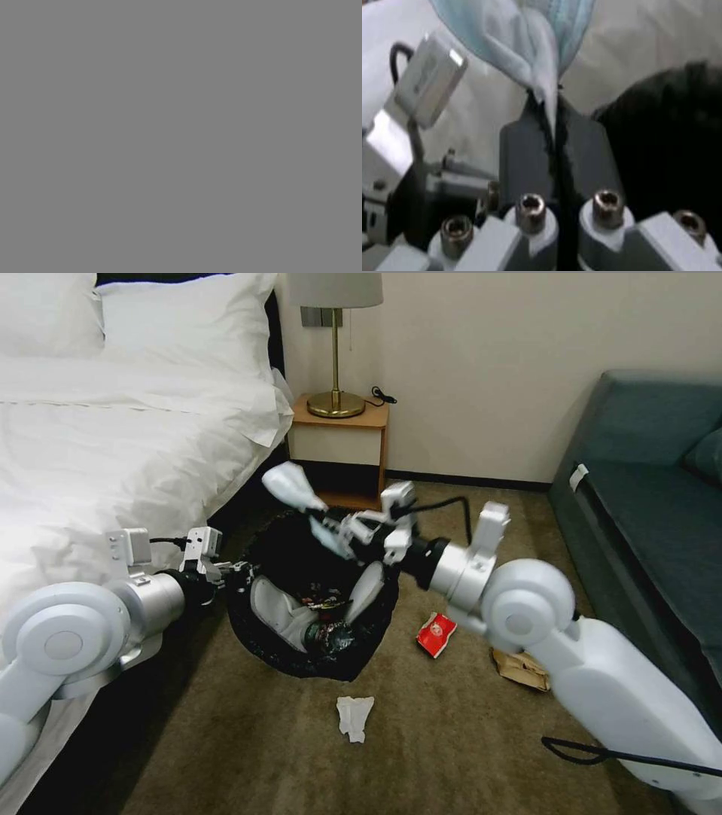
Along the viewing direction, how far away is the spot at pixel (434, 152)? A rough figure will do.
493mm
Give the depth of the spot at pixel (612, 6) relative to the camera. A rough figure will do.
575mm
what is distance between the spot at pixel (653, 61) and the spot at pixel (612, 6)
A rough figure will do.
88mm
Say whether the spot at pixel (600, 45) sits closer to the lens than the spot at pixel (374, 174) does. Return a boolean.
False
Where along the depth axis is the spot at pixel (653, 61), counting from the camera? A rough figure will do.
571mm
Need depth of the spot at pixel (448, 122) from the camera. A rough figure will do.
499mm
How far into the scene is the spot at pixel (374, 148), counting from the camera? A rough figure will do.
224mm
